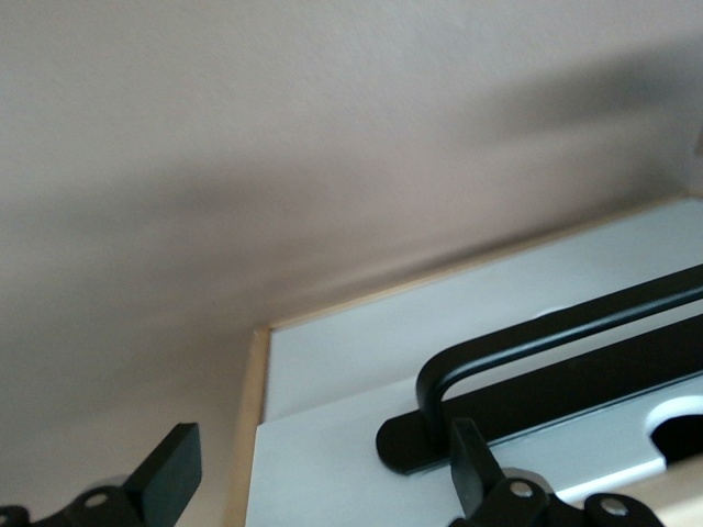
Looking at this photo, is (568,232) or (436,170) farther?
(568,232)

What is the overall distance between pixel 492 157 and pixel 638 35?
120mm

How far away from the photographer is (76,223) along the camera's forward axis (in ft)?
0.862

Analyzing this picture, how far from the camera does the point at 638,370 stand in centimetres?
16.5

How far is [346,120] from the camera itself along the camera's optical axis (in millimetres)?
266

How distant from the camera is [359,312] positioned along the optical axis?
298mm

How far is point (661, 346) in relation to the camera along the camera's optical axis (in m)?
0.171

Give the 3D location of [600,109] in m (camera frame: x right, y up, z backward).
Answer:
(0.168, 0.109, -0.288)

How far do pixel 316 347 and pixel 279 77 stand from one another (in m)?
0.167

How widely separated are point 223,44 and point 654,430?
27.6cm

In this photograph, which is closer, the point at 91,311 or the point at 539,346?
the point at 539,346

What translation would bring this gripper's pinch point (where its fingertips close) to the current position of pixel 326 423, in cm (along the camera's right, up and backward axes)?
(-0.3, -0.9, -3.2)

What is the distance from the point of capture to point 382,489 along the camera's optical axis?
0.521ft

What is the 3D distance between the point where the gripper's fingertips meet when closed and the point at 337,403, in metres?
0.041

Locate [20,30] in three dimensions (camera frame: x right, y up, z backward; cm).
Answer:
(-17.7, 12.6, -22.4)

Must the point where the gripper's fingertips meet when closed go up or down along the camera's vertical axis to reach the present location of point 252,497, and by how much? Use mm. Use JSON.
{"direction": "down", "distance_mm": 30}

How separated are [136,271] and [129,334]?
0.157 feet

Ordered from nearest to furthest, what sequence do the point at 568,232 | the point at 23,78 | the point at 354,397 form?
the point at 354,397 → the point at 23,78 → the point at 568,232

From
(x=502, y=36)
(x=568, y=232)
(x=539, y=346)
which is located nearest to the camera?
(x=539, y=346)

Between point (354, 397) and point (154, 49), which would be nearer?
point (354, 397)

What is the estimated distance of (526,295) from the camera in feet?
0.872

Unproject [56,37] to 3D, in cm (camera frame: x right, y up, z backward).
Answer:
(-16.1, 12.4, -22.8)

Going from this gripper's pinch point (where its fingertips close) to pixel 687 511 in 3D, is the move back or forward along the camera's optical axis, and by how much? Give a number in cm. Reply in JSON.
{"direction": "back", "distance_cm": 3.2}

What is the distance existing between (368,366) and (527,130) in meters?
0.190

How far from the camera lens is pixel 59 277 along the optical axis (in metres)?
0.273

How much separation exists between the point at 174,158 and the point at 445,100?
17.3cm

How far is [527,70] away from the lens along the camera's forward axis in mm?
272
